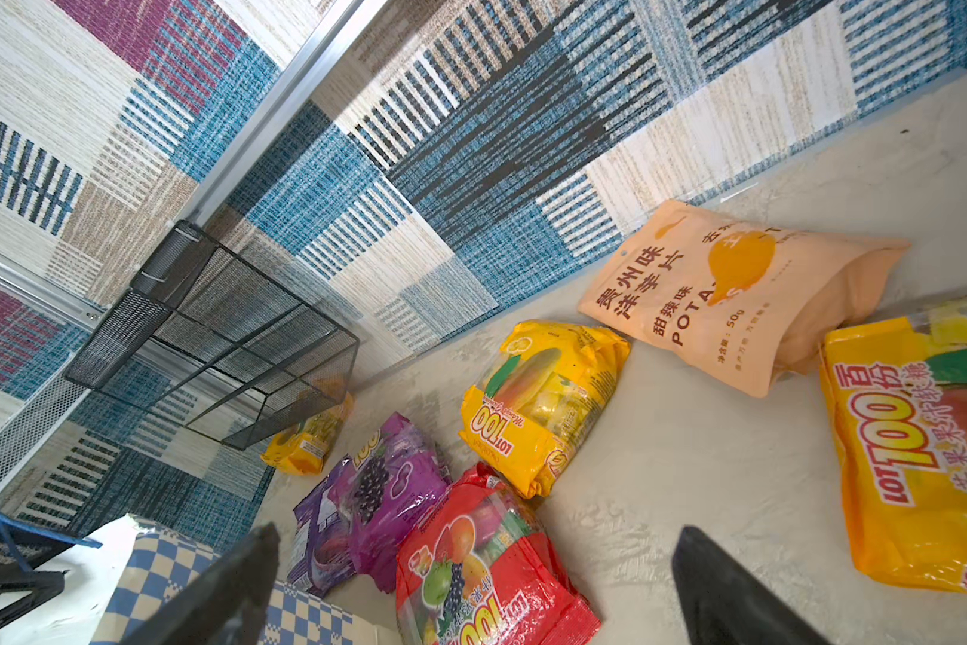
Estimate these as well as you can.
[request] Is it wrong to say that the yellow mango snack packet located at (536,403) sits right of the pale orange packet located at (727,291) from the camera's point of view?
[reply] yes
[request] If this photo were placed immediately to the right of another photo, would the pale orange packet located at (727,291) be closer to the join than to this photo's outer edge?
[reply] no
[request] Cropping away the upper part of the picture bit by bit, which of the yellow mango snack packet located at (536,403) or the pale orange packet located at (727,291) is the last to remain?
[reply] the yellow mango snack packet
